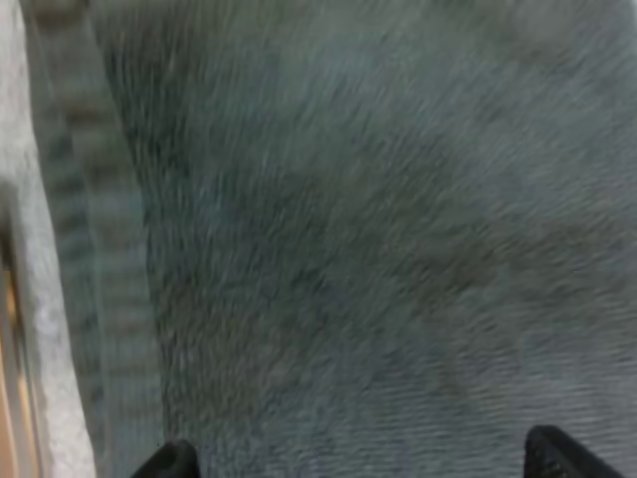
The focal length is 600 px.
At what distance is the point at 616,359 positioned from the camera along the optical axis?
0.552 ft

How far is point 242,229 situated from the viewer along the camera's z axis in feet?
0.505

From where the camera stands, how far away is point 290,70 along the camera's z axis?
0.148 m

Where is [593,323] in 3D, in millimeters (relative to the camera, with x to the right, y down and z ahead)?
(71, 20, 165)

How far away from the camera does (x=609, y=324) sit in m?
0.165

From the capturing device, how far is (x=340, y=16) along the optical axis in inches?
5.66

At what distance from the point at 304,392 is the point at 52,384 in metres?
0.071

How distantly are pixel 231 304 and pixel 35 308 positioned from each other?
0.176ft

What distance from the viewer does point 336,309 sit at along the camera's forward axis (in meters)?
0.160

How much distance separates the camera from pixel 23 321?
6.54 inches

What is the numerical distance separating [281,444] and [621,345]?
9.8cm

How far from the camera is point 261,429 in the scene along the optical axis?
171 millimetres

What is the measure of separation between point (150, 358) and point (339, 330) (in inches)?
2.03

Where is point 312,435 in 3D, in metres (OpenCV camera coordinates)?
(-0.005, 0.053, 0.172)

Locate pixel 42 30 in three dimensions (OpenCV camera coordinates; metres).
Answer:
(-0.069, -0.053, 0.147)

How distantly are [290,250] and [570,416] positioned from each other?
0.308 feet

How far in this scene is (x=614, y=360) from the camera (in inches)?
6.63

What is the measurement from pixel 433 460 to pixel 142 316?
94 mm
